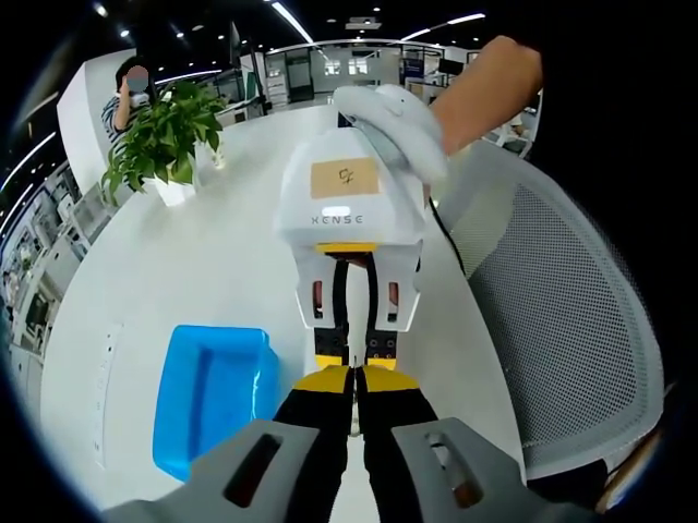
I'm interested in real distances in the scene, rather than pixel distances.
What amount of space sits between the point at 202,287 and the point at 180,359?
0.138m

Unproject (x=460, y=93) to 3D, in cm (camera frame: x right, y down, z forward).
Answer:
(10.1, -15.9, 15.6)

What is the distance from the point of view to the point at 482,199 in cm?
30.8

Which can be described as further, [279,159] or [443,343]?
[279,159]

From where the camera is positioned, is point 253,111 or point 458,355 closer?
point 458,355

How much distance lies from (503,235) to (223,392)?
0.399m

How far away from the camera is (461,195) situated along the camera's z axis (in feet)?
1.142

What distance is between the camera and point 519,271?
0.766 ft

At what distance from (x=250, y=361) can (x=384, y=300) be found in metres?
0.173

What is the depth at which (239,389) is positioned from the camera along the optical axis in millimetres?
195

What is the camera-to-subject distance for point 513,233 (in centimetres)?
25.3

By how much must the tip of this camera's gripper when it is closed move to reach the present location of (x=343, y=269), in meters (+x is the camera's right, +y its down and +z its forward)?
(-0.011, -0.053, 0.044)

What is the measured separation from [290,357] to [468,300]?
21.9cm

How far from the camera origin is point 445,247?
0.323m

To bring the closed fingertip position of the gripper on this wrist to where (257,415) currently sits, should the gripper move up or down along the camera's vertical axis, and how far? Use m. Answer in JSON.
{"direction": "down", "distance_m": 0.066}

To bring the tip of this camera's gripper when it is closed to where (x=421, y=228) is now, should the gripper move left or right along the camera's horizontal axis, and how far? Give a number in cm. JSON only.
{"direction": "right", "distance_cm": 2.8}

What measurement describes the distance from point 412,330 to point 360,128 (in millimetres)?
213

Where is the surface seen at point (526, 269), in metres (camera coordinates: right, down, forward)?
(0.211, 0.009, 0.224)

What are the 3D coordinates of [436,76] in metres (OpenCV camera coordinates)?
(1.890, -4.218, 3.721)

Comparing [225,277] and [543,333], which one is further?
[225,277]

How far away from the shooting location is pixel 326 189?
0.265 feet

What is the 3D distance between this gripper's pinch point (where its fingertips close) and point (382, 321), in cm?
4.2

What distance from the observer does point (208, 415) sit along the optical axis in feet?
0.555

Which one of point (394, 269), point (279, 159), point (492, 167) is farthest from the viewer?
point (279, 159)

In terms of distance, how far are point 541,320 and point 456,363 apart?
111mm

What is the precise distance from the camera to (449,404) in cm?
17.9

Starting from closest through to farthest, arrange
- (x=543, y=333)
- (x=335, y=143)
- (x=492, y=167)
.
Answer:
(x=335, y=143), (x=543, y=333), (x=492, y=167)
